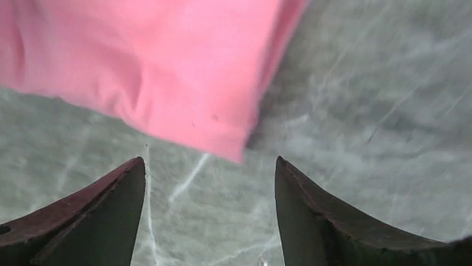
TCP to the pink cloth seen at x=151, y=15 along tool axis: 85 mm
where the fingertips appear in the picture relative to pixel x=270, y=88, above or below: below
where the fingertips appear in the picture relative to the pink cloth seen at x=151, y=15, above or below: below
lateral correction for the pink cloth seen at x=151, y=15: left
